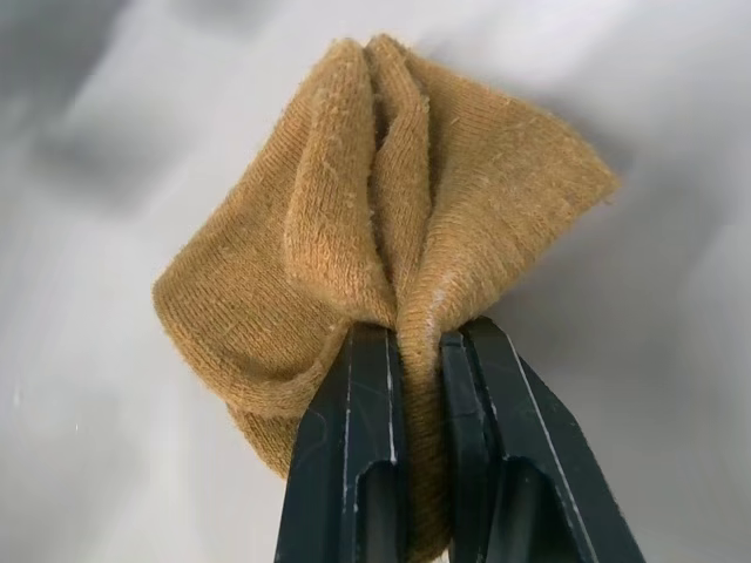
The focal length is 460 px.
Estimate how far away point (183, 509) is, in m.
0.134
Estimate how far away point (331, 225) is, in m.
0.084
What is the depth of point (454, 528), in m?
0.063
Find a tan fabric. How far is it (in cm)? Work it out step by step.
Position in the image: (405, 188)
Edge pixels: (274, 469), (462, 78)
Size in pixels = √((462 - 274)² + (469 - 78)²) = 434 px
True size ≈ 9.0 cm
Distance = focal length × true size / size in pixels = 460 × 9.0 / 434 = 9.5 cm
